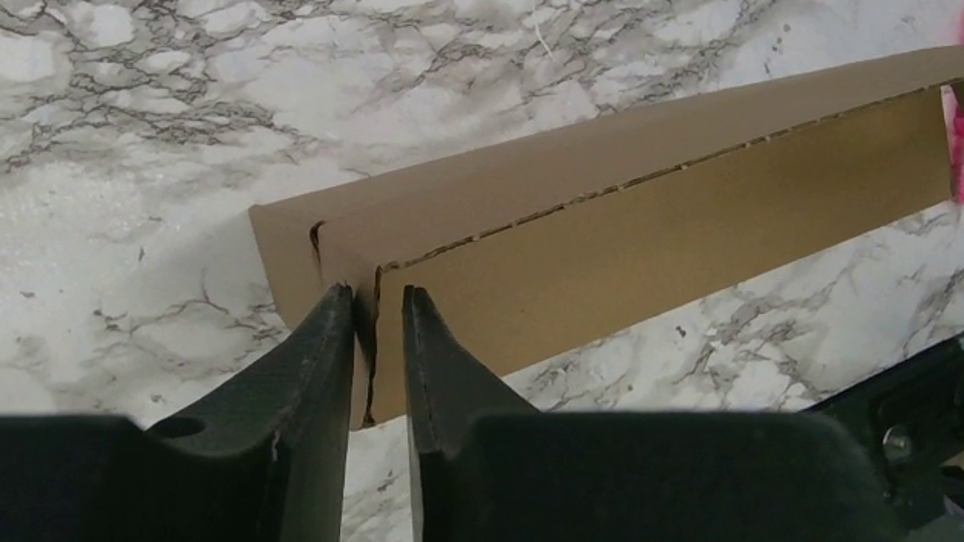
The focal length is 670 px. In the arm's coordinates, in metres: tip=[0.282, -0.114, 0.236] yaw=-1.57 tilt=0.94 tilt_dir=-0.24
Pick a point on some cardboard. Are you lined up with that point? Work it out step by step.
Cardboard: pixel (564, 230)
Where the gripper would land if lowered straight down: (266, 261)
Gap right in the image ≈ 0.077 m
Gap up in the image ≈ 0.015 m
Image right, in the arm's axes = (cos(yaw), sin(yaw)) = (cos(-1.57), sin(-1.57)) = (0.001, -1.000)
Image up, in the arm's axes = (-sin(yaw), cos(yaw)) = (1.000, 0.001)
Move = gap right × image right + gap up × image up = 0.077 × (0.001, -1.000) + 0.015 × (1.000, 0.001) = (0.015, -0.077) m
New position = tip + move = (0.282, -0.114) + (0.015, -0.077) = (0.297, -0.191) m
Length of the move = √(0.015² + (-0.077)²) = 0.078 m
Lined up (within 0.02 m)? 0.078 ≥ 0.02, so no
